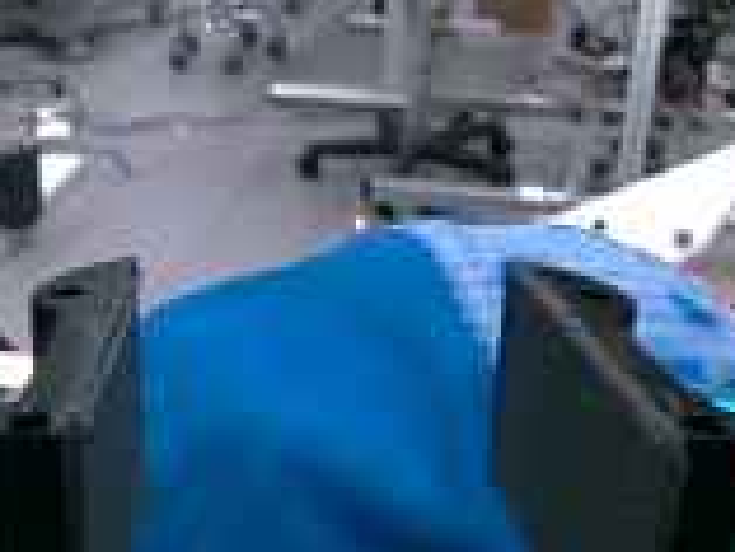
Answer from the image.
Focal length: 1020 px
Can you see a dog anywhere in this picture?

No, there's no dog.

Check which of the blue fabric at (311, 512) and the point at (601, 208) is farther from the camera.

The point at (601, 208)

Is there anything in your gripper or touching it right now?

Some blue fabric lies between your open jaws, but it isn't clear whether they are touching it.

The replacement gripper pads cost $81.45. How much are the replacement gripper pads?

$81.45

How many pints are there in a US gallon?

There are 8 pints in a US gallon.

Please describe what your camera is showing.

Two dark gripper jaws are spread open in front of bright blue cloth and a lighter blue patterned cloth, with a grey floor, wheeled bases, metal frames and cables blurred in the background.

